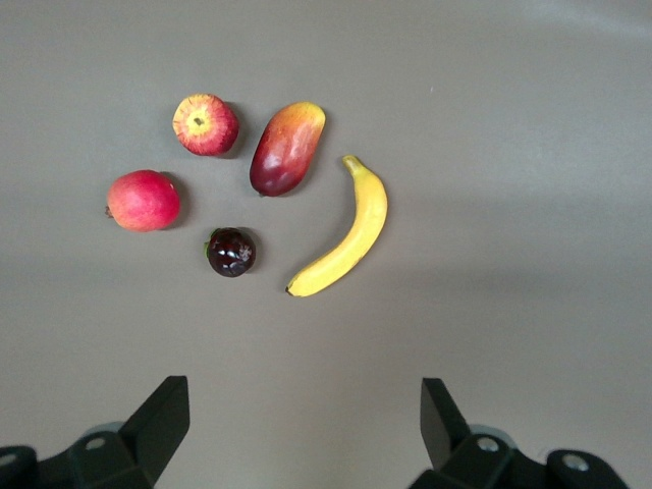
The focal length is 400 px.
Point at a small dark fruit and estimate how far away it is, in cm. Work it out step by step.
Pixel: (229, 247)
Edge pixels: (206, 252), (255, 252)
Apparent size = 255 - 206 = 49 px
Physical size ≈ 5.9 cm
Distance = focal length · physical size / apparent size = 400 · 5.9 / 49 = 48.2 cm
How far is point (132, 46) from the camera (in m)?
0.48
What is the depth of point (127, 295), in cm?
54.0
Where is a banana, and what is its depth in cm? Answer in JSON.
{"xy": [333, 265], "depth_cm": 48.8}
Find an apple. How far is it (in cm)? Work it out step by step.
Pixel: (205, 122)
Edge pixels: (173, 124), (238, 124)
Apparent size = 238 - 173 = 65 px
Physical size ≈ 7.1 cm
Distance = focal length · physical size / apparent size = 400 · 7.1 / 65 = 43.7 cm
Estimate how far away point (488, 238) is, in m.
0.51
